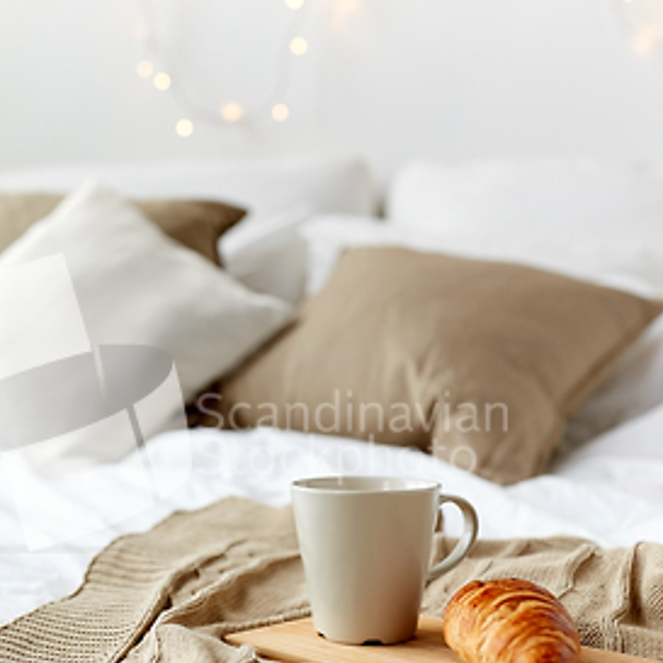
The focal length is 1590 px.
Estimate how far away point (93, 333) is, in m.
1.86
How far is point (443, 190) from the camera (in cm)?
226.2
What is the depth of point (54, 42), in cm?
273.7
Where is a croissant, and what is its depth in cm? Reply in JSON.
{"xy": [516, 637], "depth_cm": 108.3}
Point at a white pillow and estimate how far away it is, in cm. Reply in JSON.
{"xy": [516, 251], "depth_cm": 203.7}
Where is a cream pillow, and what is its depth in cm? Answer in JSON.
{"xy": [103, 295], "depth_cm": 189.9}
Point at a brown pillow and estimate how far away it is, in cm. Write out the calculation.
Pixel: (438, 360)
Opposite edges: (200, 404), (647, 326)
Apparent span = √((647 - 200)² + (404 - 326)²) = 454 px
Real span ≈ 50.3 cm
Distance from the camera = focal length · real span / apparent span = 1590 · 50.3 / 454 = 176.2 cm
